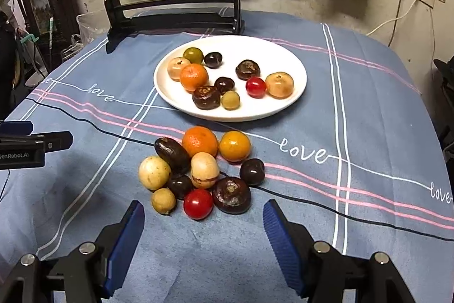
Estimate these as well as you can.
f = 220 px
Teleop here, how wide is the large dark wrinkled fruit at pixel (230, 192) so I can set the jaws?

About 4.1 cm.

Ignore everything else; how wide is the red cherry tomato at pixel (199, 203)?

About 3.0 cm.

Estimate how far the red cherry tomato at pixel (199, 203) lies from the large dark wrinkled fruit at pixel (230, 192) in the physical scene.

About 3.6 cm.

